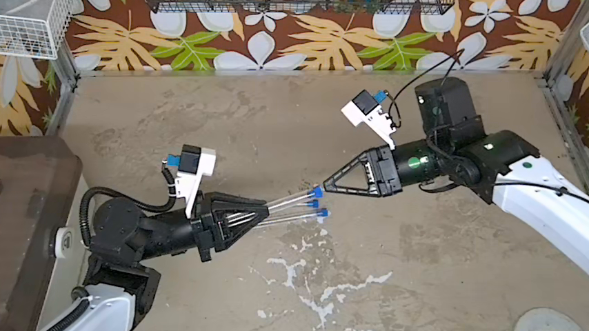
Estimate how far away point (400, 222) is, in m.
0.980
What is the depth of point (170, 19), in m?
1.153
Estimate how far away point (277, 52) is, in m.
1.234
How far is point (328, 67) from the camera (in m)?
1.264
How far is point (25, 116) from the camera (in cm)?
109.1
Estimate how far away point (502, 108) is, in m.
1.190
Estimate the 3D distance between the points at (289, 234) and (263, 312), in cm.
15.1
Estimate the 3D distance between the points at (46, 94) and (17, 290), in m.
0.594
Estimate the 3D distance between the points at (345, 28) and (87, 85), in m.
0.635
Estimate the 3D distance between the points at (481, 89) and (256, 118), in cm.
54.8
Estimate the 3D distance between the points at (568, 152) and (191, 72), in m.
0.895
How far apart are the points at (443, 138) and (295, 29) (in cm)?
59.7
